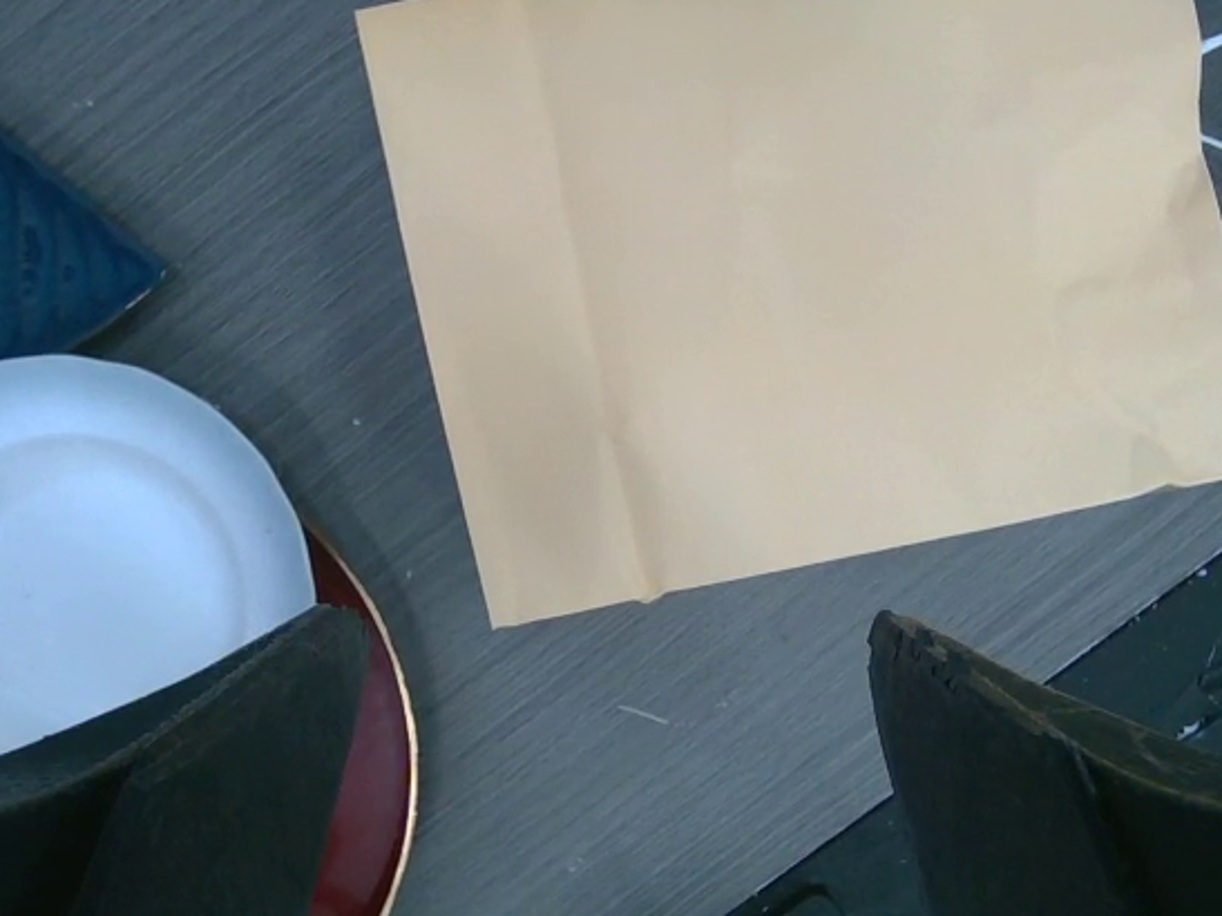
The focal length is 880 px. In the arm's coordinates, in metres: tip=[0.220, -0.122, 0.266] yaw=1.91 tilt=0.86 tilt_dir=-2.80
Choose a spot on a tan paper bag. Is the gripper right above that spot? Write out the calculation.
Tan paper bag: pixel (807, 269)
Going straight down, the gripper lands at: (620, 563)
Error right in the picture ≈ 0.061 m
Error up in the picture ≈ 0.097 m
Picture right, in the arm's axes = (cos(yaw), sin(yaw)) = (cos(1.91), sin(1.91)) = (-0.333, 0.943)
Picture up, in the arm's axes = (-sin(yaw), cos(yaw)) = (-0.943, -0.333)
Move = error right × picture right + error up × picture up = 0.061 × (-0.333, 0.943) + 0.097 × (-0.943, -0.333) = (-0.112, 0.025) m
New position = tip + move = (0.220, -0.122) + (-0.112, 0.025) = (0.108, -0.097) m
Length of the move = √((-0.112)² + 0.025²) = 0.115 m
Lined up (within 0.02 m)? 0.115 ≥ 0.02, so no
